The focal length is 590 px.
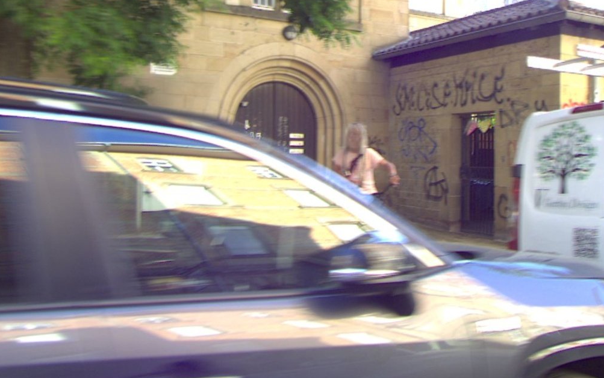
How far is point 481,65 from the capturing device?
9.81 meters

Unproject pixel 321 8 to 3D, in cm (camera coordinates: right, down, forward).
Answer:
(21, -193, 648)

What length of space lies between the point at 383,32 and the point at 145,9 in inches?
303

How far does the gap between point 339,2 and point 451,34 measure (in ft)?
15.2

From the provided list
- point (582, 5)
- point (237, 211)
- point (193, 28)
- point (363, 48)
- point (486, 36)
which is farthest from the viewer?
point (363, 48)

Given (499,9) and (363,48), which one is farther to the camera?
(363,48)

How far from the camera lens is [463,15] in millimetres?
10467

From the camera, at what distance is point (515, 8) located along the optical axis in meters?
8.66

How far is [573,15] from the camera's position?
8.55m

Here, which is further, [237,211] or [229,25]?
[229,25]

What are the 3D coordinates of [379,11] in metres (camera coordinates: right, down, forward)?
(1.65, -3.61, 12.23)

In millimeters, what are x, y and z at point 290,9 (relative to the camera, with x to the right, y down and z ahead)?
(-132, -2075, 7017)

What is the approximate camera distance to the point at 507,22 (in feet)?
30.6

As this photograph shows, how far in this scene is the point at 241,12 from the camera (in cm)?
1083

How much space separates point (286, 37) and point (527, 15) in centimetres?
453

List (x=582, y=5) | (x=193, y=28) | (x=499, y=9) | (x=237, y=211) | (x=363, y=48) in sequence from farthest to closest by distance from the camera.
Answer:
1. (x=363, y=48)
2. (x=193, y=28)
3. (x=499, y=9)
4. (x=582, y=5)
5. (x=237, y=211)

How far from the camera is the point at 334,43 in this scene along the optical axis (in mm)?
11777

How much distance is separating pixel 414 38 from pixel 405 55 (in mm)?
951

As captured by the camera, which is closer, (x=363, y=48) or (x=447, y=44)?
(x=447, y=44)

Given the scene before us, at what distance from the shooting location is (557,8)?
26.1ft

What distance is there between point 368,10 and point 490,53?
3.31 metres

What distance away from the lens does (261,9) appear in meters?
11.0

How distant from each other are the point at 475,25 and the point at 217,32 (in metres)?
4.54
